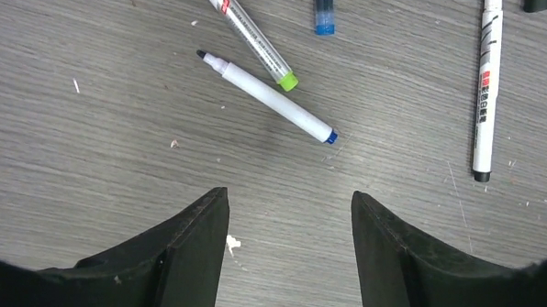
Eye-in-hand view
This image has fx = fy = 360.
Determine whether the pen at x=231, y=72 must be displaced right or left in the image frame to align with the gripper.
right
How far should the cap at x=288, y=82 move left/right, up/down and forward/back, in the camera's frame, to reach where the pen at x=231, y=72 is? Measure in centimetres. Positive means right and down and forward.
(-3.0, -0.5, 0.0)
